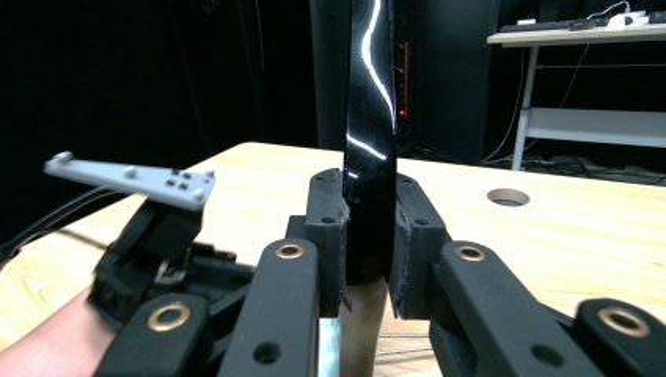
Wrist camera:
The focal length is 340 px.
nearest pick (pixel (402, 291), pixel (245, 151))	pixel (402, 291)
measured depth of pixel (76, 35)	945 mm
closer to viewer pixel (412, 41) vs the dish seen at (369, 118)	the dish seen at (369, 118)
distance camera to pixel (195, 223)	193 mm
